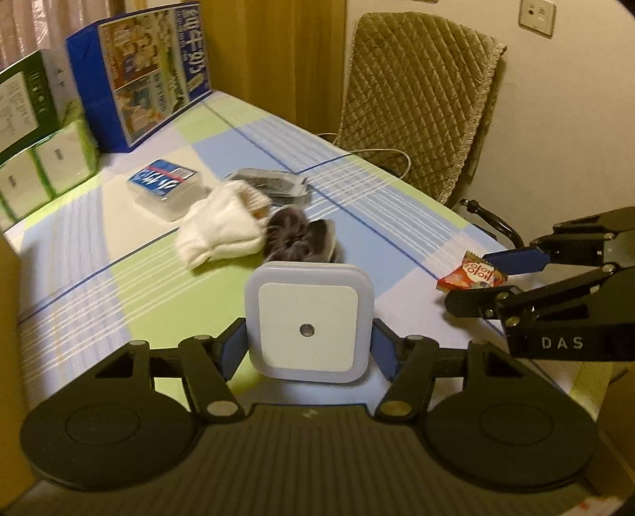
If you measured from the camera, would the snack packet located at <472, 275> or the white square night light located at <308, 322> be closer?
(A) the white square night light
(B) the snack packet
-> A
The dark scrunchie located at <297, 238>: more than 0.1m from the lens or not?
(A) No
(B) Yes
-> B
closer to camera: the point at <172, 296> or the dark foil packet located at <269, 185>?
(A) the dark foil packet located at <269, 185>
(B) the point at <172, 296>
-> B
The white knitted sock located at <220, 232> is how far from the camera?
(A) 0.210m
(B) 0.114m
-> A
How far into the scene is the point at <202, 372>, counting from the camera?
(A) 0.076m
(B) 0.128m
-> A
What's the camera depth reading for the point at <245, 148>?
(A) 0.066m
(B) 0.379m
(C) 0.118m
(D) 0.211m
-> B
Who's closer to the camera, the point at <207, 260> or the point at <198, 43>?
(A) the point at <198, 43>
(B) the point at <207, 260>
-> B
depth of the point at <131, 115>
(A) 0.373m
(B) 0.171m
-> A
